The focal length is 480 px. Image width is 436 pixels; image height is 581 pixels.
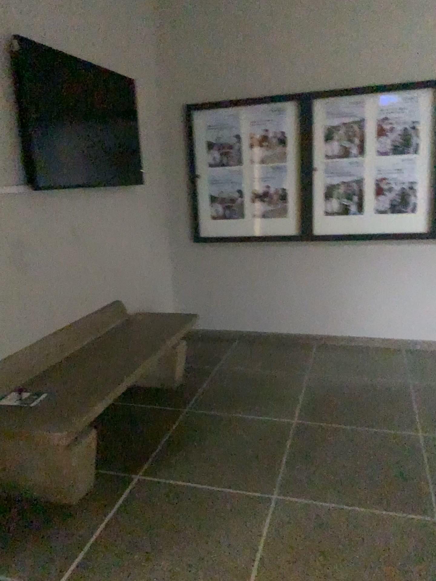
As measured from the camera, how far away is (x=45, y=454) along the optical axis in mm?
2191

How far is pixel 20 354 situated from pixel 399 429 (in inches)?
81.6

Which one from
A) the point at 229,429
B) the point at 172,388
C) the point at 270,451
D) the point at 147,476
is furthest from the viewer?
the point at 172,388

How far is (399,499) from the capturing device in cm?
211

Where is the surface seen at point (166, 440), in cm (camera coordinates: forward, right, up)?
(267, -28, -86)

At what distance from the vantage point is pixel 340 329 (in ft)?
13.3

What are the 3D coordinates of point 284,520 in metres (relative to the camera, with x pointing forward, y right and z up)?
(2.02, 0.28, -0.99)

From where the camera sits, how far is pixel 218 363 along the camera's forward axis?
374 centimetres

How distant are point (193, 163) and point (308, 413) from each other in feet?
7.53

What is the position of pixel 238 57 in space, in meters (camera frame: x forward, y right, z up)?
(3.79, 0.17, 1.79)

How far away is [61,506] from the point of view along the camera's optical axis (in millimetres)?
2176

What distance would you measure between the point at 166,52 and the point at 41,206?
2.03m

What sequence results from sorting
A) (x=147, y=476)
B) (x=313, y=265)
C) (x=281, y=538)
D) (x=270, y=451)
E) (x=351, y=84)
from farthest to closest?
(x=313, y=265) > (x=351, y=84) > (x=270, y=451) > (x=147, y=476) > (x=281, y=538)

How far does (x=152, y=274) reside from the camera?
3965 millimetres

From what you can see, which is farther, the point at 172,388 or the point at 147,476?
the point at 172,388

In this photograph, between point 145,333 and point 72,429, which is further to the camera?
point 145,333

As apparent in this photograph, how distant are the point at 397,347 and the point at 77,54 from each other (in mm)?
3116

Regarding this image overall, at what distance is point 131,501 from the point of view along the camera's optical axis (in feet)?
7.15

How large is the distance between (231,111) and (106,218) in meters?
1.43

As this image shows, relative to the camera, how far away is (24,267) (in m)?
2.49

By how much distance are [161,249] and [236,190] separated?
2.63 feet

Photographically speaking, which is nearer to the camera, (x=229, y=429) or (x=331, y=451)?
(x=331, y=451)

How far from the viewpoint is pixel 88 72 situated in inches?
112
